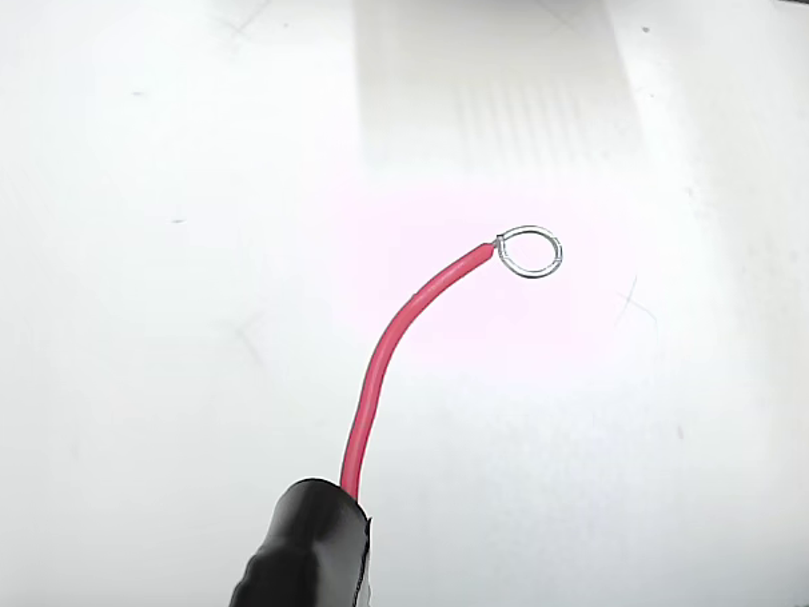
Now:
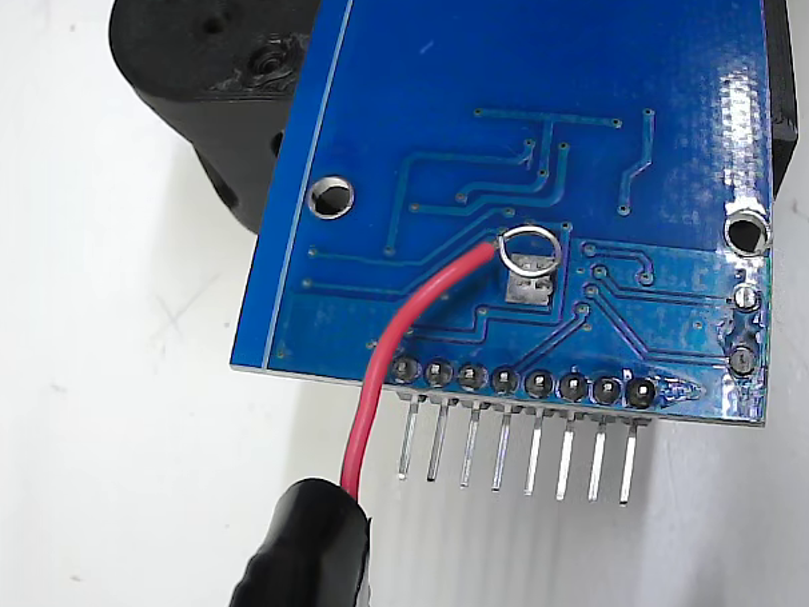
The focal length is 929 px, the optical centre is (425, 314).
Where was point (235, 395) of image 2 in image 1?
[309, 62]
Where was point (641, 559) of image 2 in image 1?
[635, 113]
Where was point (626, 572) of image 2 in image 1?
[628, 121]
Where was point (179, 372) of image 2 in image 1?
[258, 58]
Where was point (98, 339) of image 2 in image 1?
[178, 54]
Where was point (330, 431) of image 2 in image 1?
[391, 69]
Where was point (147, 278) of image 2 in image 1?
[216, 12]
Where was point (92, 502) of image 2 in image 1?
[192, 155]
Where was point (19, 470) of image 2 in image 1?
[111, 155]
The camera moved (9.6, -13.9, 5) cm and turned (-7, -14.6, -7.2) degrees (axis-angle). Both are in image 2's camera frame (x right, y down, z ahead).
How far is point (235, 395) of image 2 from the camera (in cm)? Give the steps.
Same point in image 1: (309, 62)
Lens distortion: too large to triangulate
Depth by eye ≈ 22.8 cm
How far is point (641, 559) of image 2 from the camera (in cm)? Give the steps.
Same point in image 1: (635, 113)
Lens distortion: too large to triangulate
Depth by eye ≈ 19.5 cm
